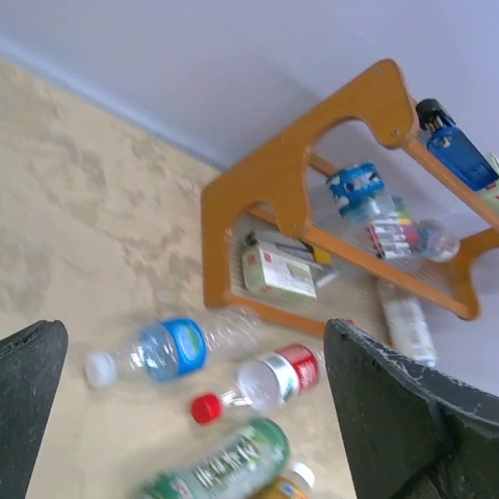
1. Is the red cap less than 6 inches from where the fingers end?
No
